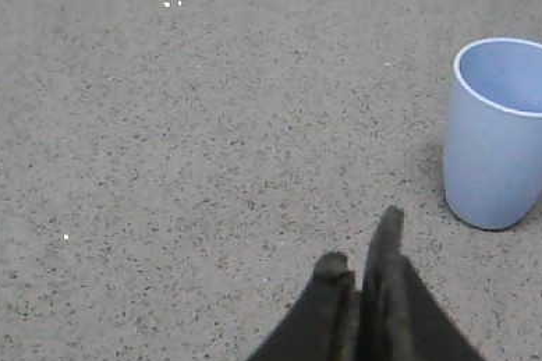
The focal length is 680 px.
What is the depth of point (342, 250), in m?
0.415
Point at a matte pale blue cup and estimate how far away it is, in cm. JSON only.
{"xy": [520, 95], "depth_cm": 43.9}
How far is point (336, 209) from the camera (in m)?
0.440
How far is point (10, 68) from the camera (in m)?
0.522
